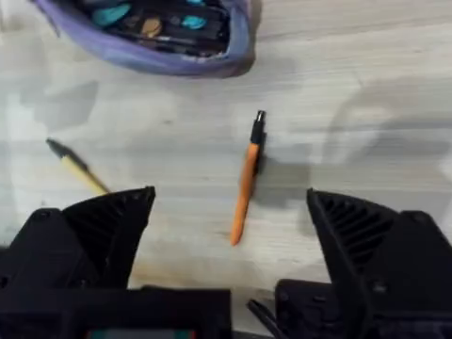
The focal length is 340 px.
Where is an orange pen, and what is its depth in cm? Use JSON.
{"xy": [256, 140], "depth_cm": 34.6}
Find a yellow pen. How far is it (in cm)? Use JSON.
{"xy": [74, 164], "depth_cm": 42.8}
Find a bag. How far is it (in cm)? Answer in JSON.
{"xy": [116, 50], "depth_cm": 29.9}
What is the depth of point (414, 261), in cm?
10.3
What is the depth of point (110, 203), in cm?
17.5
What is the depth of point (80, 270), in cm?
13.0
